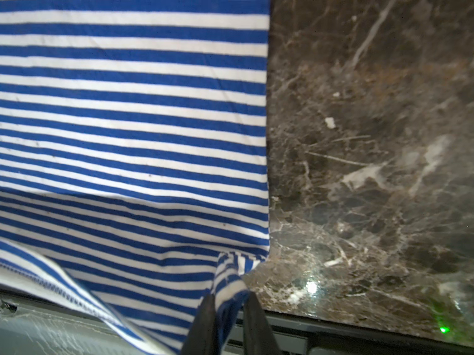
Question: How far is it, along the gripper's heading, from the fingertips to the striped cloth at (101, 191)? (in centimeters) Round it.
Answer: 6 centimeters

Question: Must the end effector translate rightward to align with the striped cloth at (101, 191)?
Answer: No

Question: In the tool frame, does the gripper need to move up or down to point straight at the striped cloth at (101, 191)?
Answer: Up

